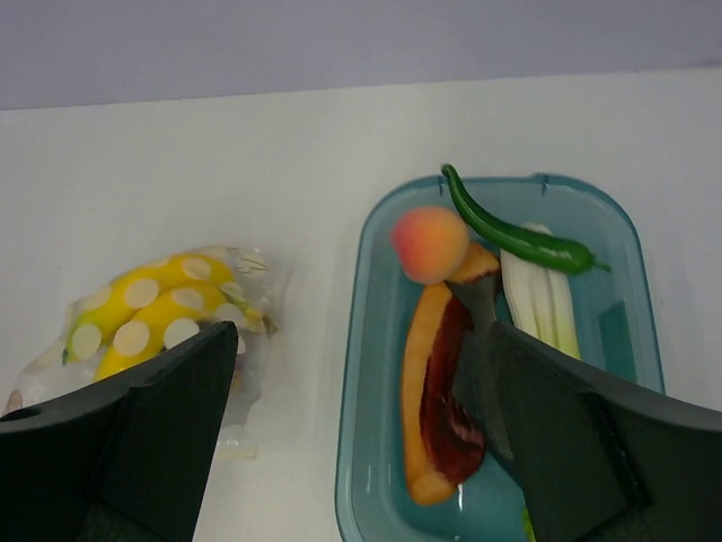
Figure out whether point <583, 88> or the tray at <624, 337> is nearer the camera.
The tray at <624, 337>
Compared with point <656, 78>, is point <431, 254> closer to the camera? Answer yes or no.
Yes
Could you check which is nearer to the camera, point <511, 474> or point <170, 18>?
Point <511, 474>
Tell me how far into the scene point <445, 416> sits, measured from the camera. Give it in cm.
40.8 cm
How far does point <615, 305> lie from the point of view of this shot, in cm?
38.8 cm
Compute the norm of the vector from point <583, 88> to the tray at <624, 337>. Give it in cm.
33.6 cm
